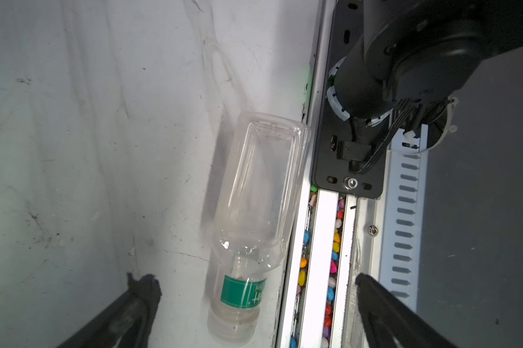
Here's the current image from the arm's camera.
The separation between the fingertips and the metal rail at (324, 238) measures 12.2 cm.
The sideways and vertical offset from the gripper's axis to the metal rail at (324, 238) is 6.4 cm right and 5.6 cm down.
